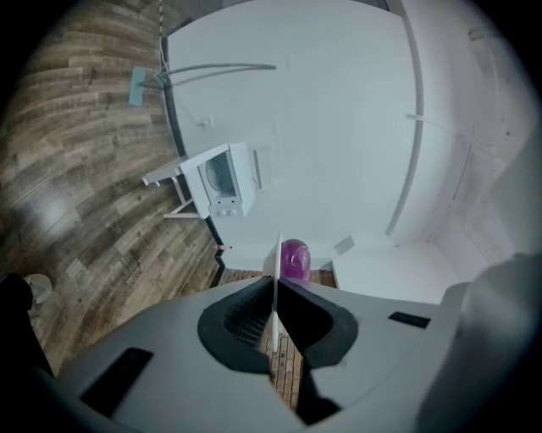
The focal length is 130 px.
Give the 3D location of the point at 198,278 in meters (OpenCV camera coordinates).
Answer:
(-0.777, 0.664, 1.169)

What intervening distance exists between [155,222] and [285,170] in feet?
3.547

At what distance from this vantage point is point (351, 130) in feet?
2.411

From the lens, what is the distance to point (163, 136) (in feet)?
2.489

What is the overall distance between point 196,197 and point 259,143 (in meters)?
0.586

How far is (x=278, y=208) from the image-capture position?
1.168 m

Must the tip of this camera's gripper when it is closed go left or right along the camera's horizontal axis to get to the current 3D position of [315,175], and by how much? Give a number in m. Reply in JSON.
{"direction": "right", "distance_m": 0.338}

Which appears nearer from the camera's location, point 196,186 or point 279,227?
point 196,186

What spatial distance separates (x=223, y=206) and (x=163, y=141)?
790 millimetres

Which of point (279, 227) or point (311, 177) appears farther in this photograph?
point (279, 227)

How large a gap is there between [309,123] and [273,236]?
1.086m

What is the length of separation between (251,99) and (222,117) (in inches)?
10.01

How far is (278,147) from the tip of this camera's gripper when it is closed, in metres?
0.950

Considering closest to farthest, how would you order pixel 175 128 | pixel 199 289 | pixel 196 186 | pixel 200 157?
pixel 200 157, pixel 196 186, pixel 175 128, pixel 199 289

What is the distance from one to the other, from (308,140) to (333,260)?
3.920 ft

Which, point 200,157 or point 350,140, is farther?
point 350,140

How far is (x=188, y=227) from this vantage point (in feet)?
3.615

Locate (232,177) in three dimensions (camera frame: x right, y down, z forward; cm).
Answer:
(-22.5, -22.3, 69.3)

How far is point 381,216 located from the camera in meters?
1.096

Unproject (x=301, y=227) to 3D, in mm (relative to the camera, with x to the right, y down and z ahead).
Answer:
(301, 110, 1266)

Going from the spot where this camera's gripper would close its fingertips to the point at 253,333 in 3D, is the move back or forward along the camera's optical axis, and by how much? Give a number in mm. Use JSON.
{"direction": "back", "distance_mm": 37}

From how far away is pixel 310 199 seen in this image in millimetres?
1084

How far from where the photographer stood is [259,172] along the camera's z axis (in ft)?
3.189

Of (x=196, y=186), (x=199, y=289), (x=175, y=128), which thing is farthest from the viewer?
(x=199, y=289)

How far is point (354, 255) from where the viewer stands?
1.273 metres

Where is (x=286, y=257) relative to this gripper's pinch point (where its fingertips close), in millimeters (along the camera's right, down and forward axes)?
(7, -11, 18)

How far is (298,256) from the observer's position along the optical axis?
0.128 meters
